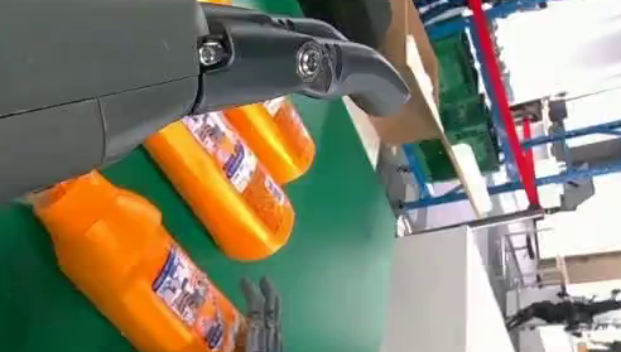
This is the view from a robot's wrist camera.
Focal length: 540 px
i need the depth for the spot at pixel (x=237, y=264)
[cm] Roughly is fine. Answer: roughly 55 cm
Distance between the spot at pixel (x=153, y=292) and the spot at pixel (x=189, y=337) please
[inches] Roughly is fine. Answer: roughly 2 in
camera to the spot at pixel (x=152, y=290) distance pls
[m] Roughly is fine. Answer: roughly 0.36 m
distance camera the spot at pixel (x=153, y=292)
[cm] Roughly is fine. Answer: roughly 36 cm
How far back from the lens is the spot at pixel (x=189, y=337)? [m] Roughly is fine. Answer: roughly 0.38 m
